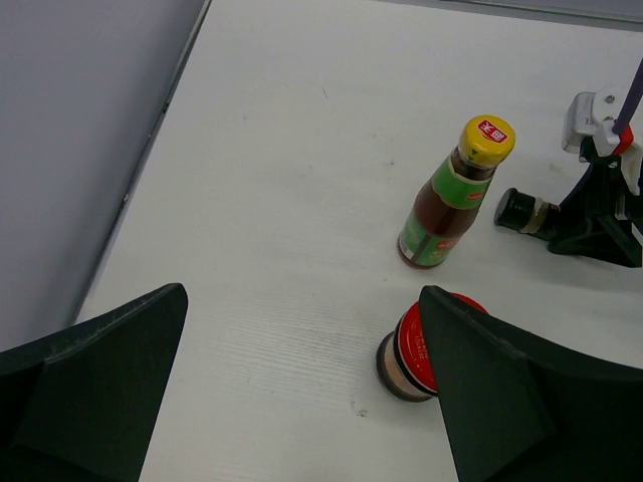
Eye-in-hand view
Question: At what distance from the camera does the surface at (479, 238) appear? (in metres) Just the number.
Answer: 0.419

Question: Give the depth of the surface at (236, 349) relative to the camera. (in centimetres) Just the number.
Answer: 37.5

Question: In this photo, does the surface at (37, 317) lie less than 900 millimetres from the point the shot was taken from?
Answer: yes

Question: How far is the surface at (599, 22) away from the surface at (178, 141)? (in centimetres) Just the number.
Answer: 60.8

